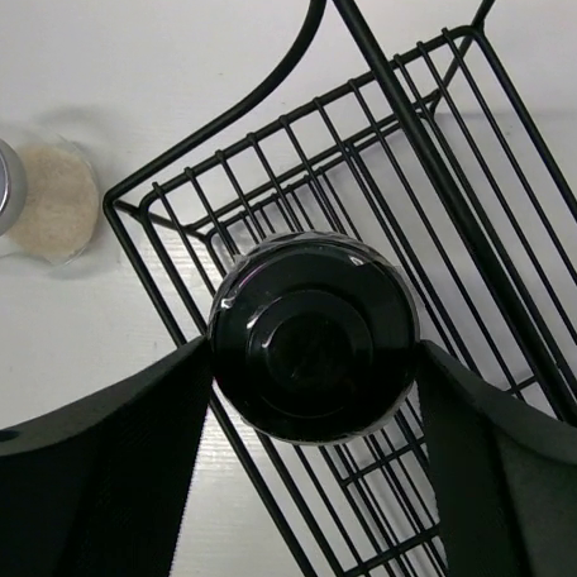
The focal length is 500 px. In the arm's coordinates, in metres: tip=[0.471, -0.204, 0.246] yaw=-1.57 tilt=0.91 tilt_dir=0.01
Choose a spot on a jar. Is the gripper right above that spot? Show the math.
Jar: at (12, 186)
Spot straight below the gripper: (312, 346)
Offset right in the picture ≈ -0.182 m
Offset up in the picture ≈ 0.078 m
Picture right, in the arm's axes = (cos(yaw), sin(yaw)) = (cos(-1.57), sin(-1.57)) = (0.001, -1.000)
Picture up, in the arm's axes = (-sin(yaw), cos(yaw)) = (1.000, 0.001)
Move = offset right * picture right + offset up * picture up = -0.182 * (0.001, -1.000) + 0.078 * (1.000, 0.001) = (0.078, 0.182) m
New position = tip + move = (0.471, -0.204) + (0.078, 0.182) = (0.549, -0.022) m
Distance to move = sqrt(0.078^2 + 0.182^2) = 0.198 m
Lined up (within 0.02 m)? 0.198 >= 0.02, so no
